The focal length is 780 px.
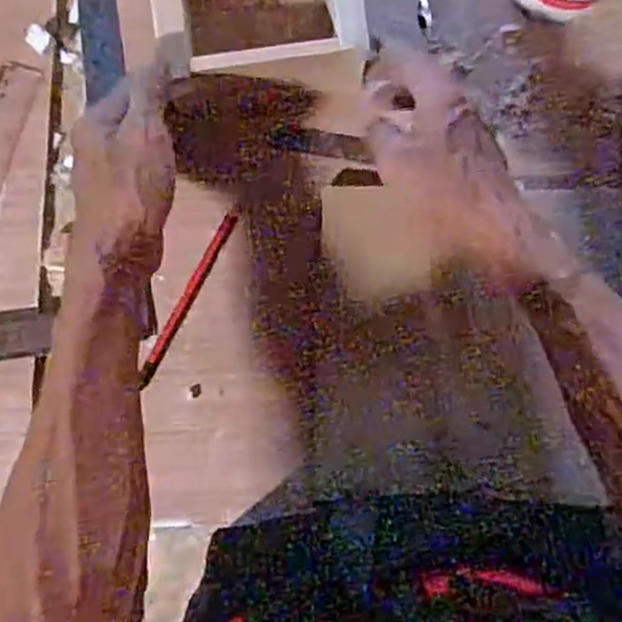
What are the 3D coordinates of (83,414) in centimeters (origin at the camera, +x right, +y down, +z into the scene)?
(-10.6, 4.7, 38.4)

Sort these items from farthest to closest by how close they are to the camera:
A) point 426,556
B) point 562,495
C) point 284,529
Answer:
point 284,529 > point 426,556 > point 562,495

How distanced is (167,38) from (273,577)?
32.6cm

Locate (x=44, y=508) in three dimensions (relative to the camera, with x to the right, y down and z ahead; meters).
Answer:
(-0.117, 0.085, 0.368)

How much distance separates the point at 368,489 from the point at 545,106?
0.288 m

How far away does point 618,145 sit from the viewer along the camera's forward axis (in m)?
0.525

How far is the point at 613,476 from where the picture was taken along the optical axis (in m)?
0.369

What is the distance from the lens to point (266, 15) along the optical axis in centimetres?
52.1

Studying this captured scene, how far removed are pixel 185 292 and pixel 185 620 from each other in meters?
0.202

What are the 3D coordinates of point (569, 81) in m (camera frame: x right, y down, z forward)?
(0.184, -0.163, 0.533)

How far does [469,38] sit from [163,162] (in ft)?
0.846

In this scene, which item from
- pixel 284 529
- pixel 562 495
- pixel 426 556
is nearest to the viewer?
pixel 562 495

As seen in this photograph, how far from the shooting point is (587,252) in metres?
0.522

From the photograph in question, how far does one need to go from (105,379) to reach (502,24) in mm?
365

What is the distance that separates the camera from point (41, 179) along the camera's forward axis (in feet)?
1.778

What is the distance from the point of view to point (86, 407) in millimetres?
386

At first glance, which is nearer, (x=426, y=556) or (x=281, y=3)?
(x=426, y=556)

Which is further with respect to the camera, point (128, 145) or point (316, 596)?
point (316, 596)

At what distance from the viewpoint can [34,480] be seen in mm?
373

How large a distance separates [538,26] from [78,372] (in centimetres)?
38.8

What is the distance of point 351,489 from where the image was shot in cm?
48.3

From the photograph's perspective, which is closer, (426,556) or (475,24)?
(426,556)

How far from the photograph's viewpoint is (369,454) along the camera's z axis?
0.481 metres
